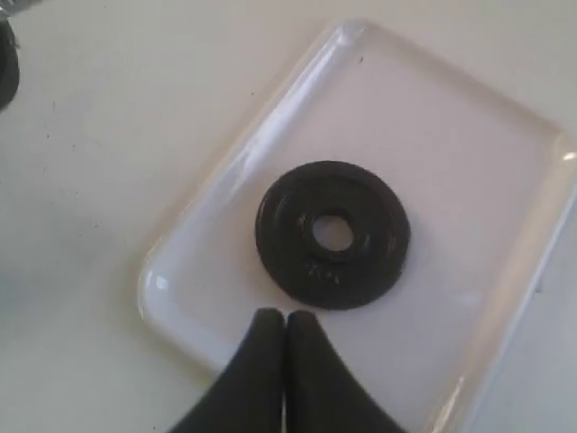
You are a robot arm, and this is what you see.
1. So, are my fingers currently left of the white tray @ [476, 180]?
Yes
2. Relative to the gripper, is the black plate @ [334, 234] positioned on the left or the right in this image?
Right
